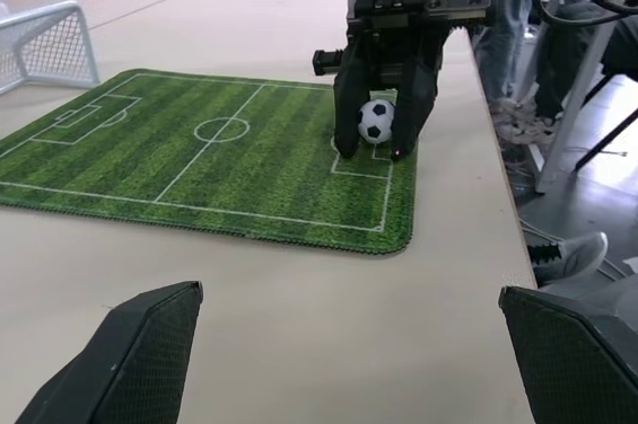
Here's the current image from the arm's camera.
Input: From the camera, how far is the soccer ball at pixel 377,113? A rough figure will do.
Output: About 22 centimeters from the camera.
